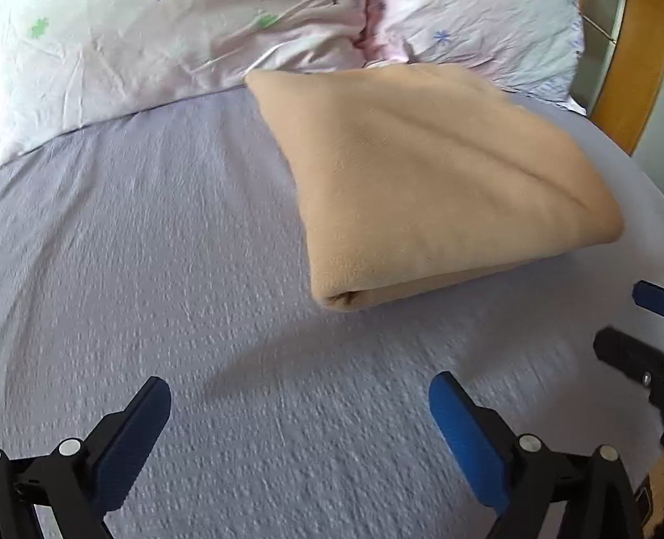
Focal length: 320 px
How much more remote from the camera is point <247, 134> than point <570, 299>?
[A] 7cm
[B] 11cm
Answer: [A] 7cm
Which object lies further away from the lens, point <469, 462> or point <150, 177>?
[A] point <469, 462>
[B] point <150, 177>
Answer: [B] point <150, 177>
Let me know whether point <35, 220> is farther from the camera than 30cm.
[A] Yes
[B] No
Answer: [B] No
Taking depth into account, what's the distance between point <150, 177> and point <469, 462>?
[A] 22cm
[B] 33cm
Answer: [A] 22cm
